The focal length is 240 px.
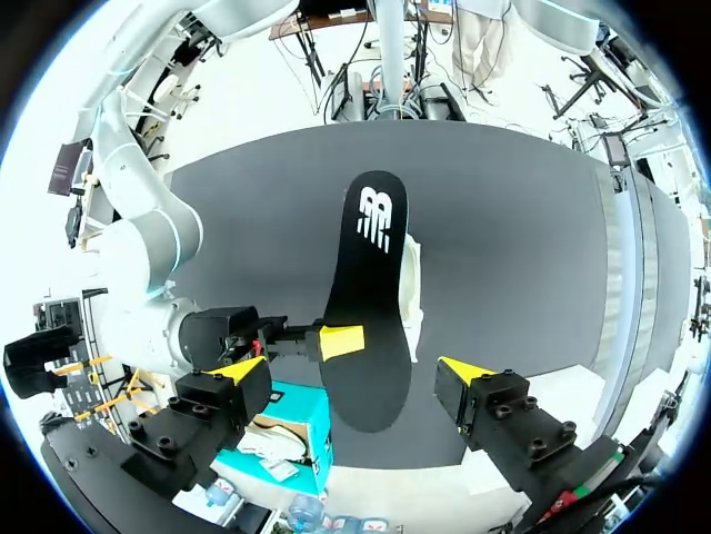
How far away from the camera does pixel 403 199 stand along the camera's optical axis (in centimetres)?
20.1

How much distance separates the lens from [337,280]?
20.7 cm

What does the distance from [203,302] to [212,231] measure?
0.212 meters

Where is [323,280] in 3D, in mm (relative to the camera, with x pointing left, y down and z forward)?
(69, 19, 539)

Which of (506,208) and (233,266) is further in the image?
(233,266)

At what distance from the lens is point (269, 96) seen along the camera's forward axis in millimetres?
1382

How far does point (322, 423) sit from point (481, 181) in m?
0.694

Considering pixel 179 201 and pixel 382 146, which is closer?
pixel 179 201

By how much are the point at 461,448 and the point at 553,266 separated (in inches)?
22.48

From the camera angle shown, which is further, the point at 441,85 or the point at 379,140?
the point at 441,85

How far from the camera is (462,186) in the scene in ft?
1.577

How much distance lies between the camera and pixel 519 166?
0.451 meters

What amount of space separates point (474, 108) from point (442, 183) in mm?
1273

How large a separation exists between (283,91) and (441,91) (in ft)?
4.003

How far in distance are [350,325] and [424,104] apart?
118.9cm

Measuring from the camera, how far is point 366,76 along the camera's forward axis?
3.838 feet

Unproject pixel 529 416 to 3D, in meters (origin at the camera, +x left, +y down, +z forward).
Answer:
(-0.050, 0.041, 0.043)

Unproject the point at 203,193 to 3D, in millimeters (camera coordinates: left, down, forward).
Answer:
(469, -250, 597)

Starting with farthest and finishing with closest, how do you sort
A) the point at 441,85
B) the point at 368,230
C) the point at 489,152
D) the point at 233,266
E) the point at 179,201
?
the point at 441,85 → the point at 233,266 → the point at 489,152 → the point at 179,201 → the point at 368,230

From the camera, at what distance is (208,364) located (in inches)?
7.25

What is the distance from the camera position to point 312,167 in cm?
53.6

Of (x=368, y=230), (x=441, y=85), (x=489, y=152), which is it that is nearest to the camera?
(x=368, y=230)

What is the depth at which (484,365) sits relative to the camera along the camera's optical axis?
482 mm
